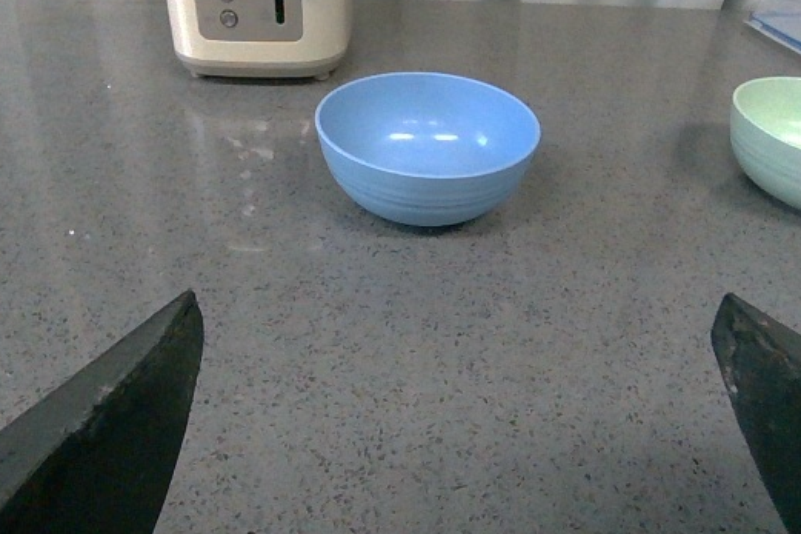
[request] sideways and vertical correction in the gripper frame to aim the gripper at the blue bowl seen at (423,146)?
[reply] It's 12 mm right and 125 mm down.
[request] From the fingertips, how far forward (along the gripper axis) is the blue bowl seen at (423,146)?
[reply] Roughly 315 mm ahead of the tips.
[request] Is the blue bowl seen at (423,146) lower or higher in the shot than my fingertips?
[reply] The blue bowl seen at (423,146) is higher in the shot.
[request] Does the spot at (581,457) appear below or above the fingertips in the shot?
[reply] The spot at (581,457) appears below the fingertips in the shot.
